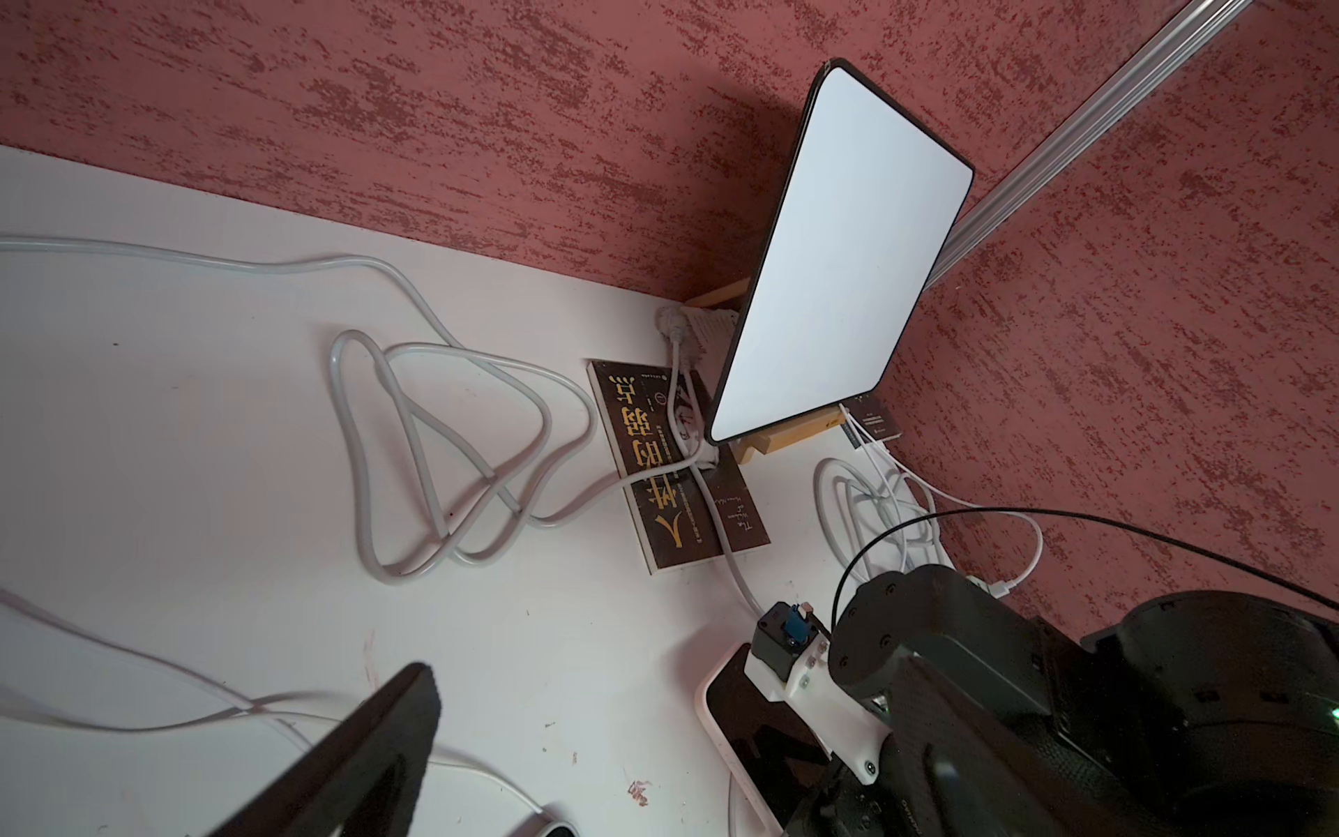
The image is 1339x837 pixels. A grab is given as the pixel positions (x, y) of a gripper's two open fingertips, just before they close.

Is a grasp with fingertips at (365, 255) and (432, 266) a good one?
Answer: No

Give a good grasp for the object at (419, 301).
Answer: [[368, 288], [438, 297]]

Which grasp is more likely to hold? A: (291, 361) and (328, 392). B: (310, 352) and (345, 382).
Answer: B

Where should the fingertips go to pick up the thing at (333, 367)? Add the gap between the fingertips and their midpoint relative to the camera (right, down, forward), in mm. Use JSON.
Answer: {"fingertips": [[309, 340], [388, 375]], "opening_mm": 56, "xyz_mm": [-237, -40, 354]}

